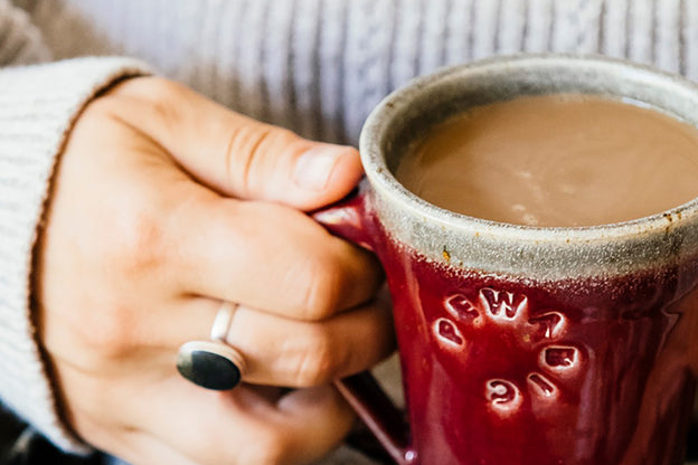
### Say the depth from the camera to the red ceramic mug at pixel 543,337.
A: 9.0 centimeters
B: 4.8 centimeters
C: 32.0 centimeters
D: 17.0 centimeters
C

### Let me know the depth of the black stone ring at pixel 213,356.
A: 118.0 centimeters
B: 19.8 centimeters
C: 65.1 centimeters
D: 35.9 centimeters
D

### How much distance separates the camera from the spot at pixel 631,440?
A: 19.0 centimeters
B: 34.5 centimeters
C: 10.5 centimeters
B

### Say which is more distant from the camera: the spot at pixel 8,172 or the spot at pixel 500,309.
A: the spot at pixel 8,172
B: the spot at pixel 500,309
A

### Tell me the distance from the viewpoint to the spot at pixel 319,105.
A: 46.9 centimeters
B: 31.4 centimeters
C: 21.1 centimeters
A

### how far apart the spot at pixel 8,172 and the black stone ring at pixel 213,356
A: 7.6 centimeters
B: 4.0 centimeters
A

